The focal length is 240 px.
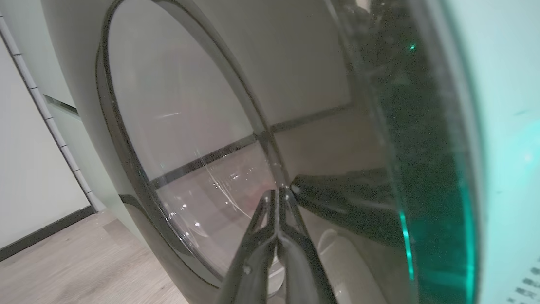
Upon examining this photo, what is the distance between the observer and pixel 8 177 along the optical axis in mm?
823

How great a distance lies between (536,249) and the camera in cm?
8.4

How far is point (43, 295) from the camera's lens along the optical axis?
2.215ft

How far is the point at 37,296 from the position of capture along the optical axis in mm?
674

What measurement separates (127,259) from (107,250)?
108 millimetres

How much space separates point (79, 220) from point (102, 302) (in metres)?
0.501

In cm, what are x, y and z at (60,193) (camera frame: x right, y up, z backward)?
(-85.1, -16.9, -95.1)

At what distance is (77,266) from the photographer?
768 millimetres

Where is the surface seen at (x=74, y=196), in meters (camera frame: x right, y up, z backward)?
(-0.827, -0.186, -0.992)

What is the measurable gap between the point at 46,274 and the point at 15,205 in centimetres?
32.2

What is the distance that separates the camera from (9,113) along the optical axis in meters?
0.809

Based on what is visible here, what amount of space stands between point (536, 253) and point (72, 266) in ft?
3.550

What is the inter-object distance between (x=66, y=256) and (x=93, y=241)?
9.0 cm

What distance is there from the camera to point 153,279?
0.706m

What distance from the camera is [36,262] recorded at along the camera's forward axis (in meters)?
0.789

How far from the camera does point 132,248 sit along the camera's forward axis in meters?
0.840

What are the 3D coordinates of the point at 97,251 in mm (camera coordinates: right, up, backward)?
(-611, -350, -825)
